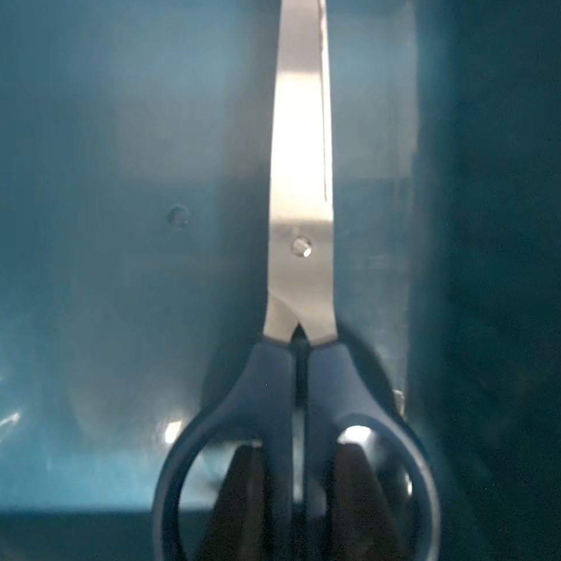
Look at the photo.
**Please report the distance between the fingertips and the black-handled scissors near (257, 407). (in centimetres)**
Distance is 2.3 cm.

